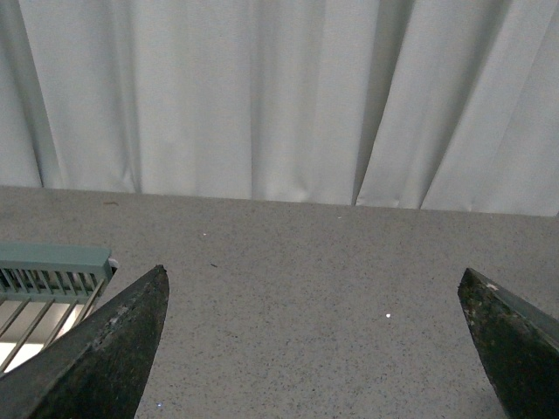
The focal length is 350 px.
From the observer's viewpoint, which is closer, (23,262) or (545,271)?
(23,262)

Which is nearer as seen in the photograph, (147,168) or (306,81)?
(306,81)

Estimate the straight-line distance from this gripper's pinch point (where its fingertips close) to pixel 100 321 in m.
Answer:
0.056

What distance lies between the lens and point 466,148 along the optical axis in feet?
1.900

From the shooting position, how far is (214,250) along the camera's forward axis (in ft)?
1.724

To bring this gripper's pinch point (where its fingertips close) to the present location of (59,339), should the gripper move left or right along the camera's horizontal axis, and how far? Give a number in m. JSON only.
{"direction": "left", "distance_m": 0.054}

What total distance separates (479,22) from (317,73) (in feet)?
0.777

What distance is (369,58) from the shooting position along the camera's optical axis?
0.498 m

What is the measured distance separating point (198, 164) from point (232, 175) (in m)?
0.062

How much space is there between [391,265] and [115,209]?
1.527ft

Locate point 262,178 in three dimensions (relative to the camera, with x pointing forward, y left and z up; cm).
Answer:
(62.5, 3.0, 6.5)

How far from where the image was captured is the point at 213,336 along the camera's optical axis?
0.400 metres

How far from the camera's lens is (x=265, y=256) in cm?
52.3

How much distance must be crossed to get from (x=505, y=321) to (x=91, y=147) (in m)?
0.654

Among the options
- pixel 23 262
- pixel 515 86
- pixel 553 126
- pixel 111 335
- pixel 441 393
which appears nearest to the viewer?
pixel 111 335

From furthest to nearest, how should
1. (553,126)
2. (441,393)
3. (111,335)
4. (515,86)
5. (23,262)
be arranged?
(553,126)
(515,86)
(23,262)
(441,393)
(111,335)

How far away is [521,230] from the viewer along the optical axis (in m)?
0.628

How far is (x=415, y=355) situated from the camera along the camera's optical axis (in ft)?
1.311

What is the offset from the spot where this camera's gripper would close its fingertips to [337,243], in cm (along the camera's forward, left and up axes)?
(45.7, -8.3, -2.8)

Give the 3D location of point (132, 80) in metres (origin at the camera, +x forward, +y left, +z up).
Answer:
(0.534, 0.226, 0.207)

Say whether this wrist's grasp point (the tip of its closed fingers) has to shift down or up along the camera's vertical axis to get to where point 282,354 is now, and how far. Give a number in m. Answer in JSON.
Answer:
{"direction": "down", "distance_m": 0.137}

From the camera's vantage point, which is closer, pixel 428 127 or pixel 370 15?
pixel 370 15

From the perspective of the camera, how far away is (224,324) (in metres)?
0.416

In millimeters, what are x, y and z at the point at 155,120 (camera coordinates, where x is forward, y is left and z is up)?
(564, 201, 153)

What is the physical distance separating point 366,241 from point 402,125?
195mm

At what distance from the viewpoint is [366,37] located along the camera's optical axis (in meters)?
0.484
